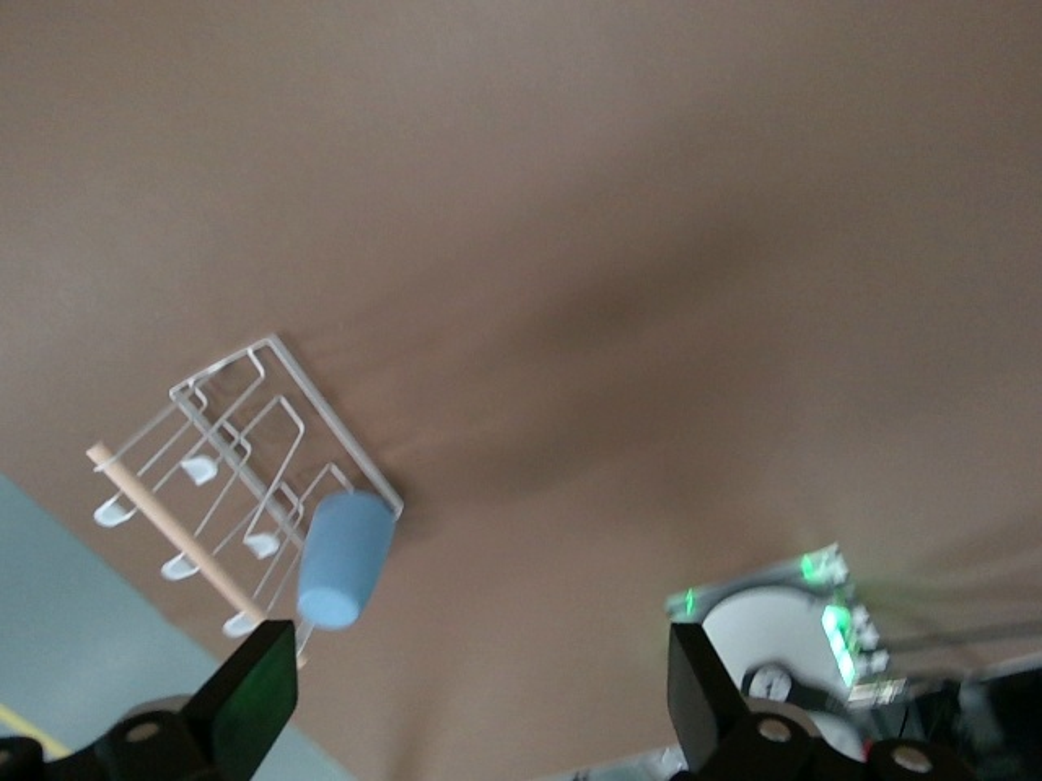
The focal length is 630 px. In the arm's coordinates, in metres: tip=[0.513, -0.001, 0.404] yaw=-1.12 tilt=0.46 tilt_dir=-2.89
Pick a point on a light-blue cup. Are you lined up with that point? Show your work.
Light-blue cup: pixel (352, 521)
Spot straight below the gripper: (556, 232)
Gap right in the image ≈ -0.178 m
Gap up in the image ≈ -0.245 m
Image right, in the arm's axes = (cos(yaw), sin(yaw)) = (cos(-1.12), sin(-1.12)) = (0.436, -0.900)
Image up, in the arm's axes = (-sin(yaw), cos(yaw)) = (0.900, 0.436)
Move = gap right · image right + gap up · image up = -0.178 · (0.436, -0.900) + (-0.245) · (0.900, 0.436) = (-0.298, 0.053) m
Goal = tip + move = (0.513, -0.001) + (-0.298, 0.053) = (0.215, 0.052) m
Distance to move = √((-0.298)² + 0.053²) = 0.303 m
Lined up (within 0.02 m)? 0.303 ≥ 0.02, so no
